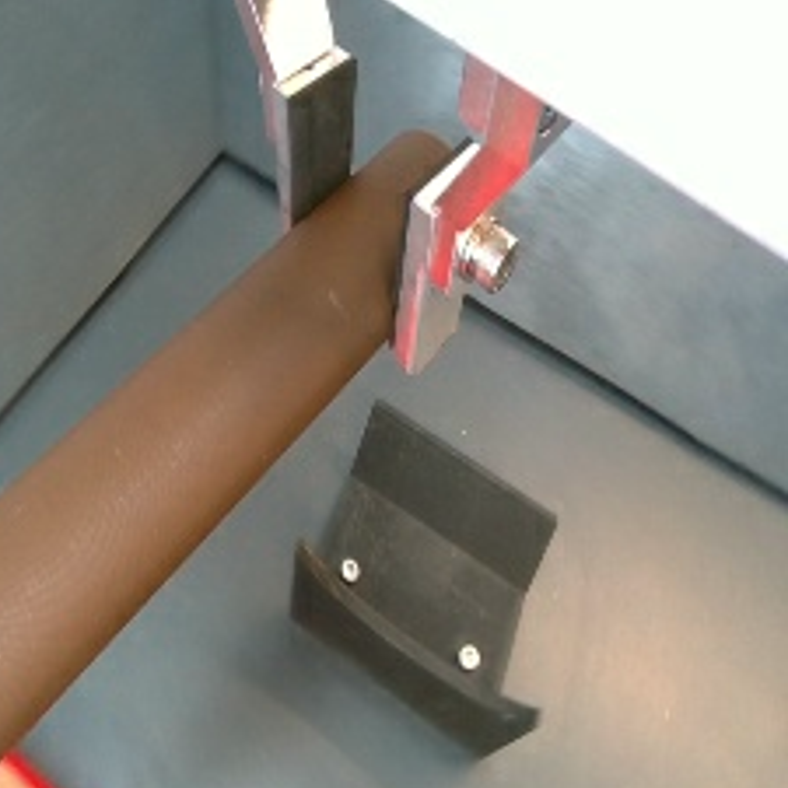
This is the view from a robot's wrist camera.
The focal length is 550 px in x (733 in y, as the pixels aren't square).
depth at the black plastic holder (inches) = 13.0
